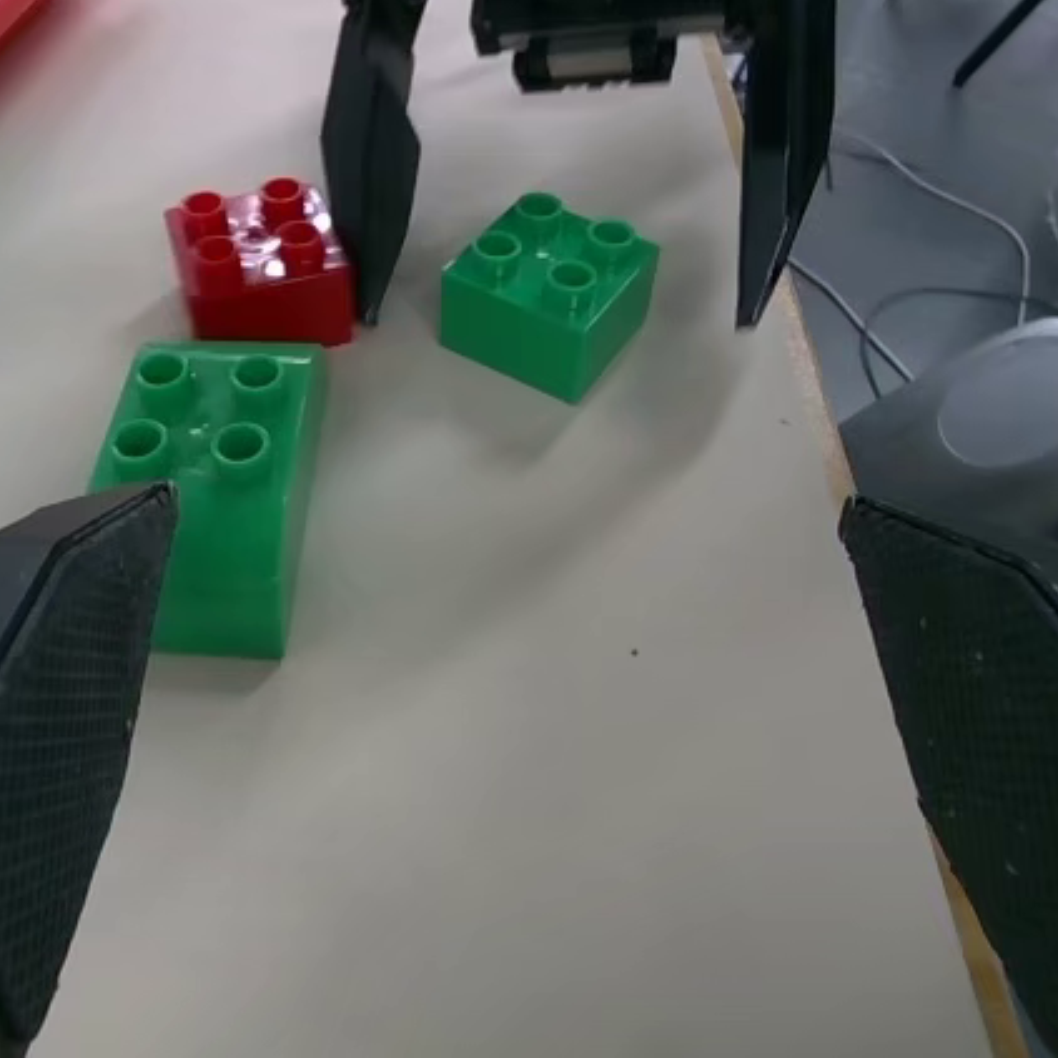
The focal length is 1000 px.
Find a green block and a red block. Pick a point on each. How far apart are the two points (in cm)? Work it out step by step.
Green block: pixel (545, 299), depth ~ 18.4 cm
Red block: pixel (267, 269), depth ~ 19.4 cm
Offset in the image plane ~ 5.4 cm
Depth offset = 19.4 - 18.4 = 1.0 cm
Distance = sqrt(offset in the image plane**2 + depth offset**2) = sqrt(5.4**2 + 1.0**2) = 5.5 cm
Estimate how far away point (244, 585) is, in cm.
14.6
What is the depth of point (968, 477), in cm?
34.9
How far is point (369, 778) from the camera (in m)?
0.14
